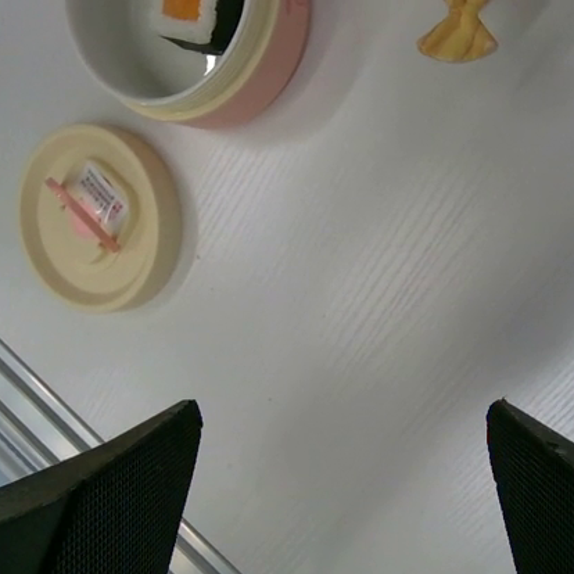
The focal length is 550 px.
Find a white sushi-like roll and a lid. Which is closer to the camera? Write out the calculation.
White sushi-like roll: pixel (185, 27), depth ≈ 26.8 cm
Lid: pixel (99, 200), depth ≈ 32.6 cm
Comparison: 26.8 < 32.6
Closer: white sushi-like roll
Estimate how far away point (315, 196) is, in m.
0.30
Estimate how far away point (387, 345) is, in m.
0.30
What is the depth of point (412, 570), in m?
0.32
